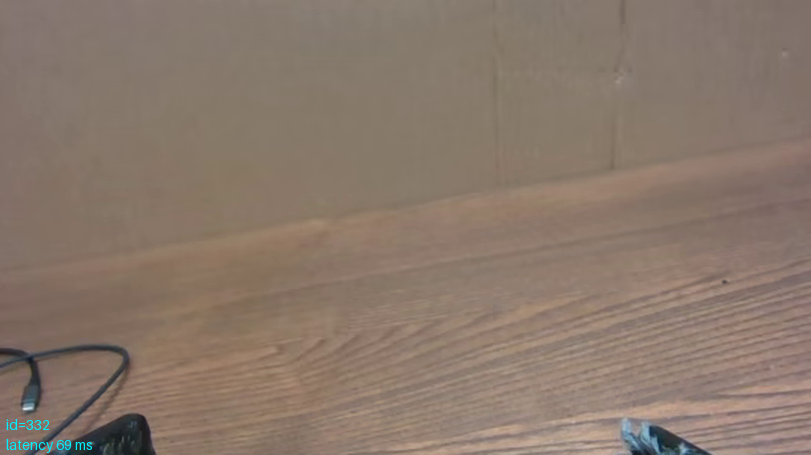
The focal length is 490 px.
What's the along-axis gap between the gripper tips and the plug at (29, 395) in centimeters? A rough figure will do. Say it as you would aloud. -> Twenty-four centimetres.
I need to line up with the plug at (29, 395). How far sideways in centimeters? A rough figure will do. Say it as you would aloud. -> Left by thirty centimetres.
